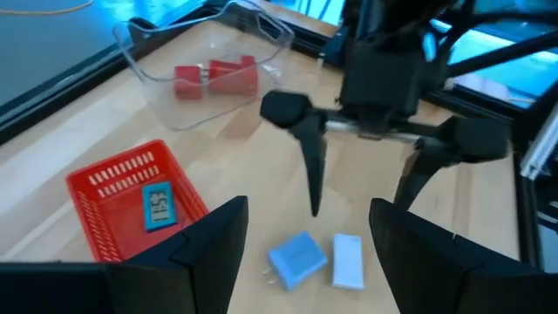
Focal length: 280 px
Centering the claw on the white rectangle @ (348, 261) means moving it sixty-nine millimetres to the right and one hundred seventy-five millimetres down.
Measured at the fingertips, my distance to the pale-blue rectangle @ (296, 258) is two hundred thirty-two millimetres.
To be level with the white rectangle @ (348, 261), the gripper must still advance one hundred eighty-one millimetres.
